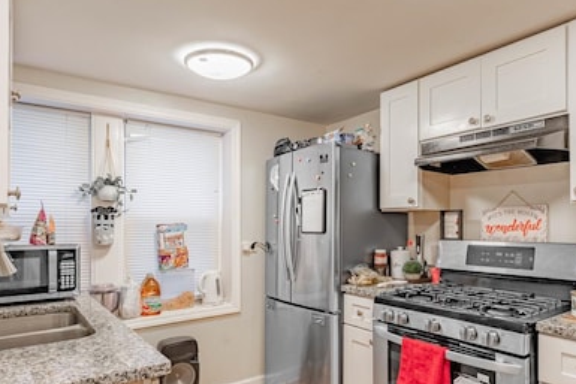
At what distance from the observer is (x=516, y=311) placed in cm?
169

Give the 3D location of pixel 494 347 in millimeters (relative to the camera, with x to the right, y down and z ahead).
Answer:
(852, 644, 1598)

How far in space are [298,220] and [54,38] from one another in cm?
169

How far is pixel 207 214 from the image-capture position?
10.9 feet

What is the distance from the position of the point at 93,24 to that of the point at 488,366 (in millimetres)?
2328

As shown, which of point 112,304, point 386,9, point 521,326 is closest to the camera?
point 521,326

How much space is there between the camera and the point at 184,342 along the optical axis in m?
2.65

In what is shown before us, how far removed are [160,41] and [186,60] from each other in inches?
8.5

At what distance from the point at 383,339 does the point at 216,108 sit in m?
2.08

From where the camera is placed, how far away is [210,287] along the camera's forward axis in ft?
10.6

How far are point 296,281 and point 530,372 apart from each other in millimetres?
1576

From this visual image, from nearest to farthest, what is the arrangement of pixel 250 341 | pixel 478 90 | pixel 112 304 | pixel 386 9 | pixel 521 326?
pixel 521 326
pixel 386 9
pixel 478 90
pixel 112 304
pixel 250 341

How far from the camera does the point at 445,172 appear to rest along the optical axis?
8.49ft

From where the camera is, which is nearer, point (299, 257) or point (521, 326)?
point (521, 326)

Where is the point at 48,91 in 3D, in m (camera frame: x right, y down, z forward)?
(-1.41, -0.58, 2.59)

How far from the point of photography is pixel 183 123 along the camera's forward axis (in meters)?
3.13

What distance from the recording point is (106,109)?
111 inches

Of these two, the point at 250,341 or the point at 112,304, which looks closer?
the point at 112,304

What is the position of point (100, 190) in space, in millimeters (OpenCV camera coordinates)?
(-1197, 5, 2733)

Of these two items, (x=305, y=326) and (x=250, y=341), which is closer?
(x=305, y=326)

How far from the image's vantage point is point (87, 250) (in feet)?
9.13

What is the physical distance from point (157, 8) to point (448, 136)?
1.57 m

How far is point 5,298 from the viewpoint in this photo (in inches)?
79.9
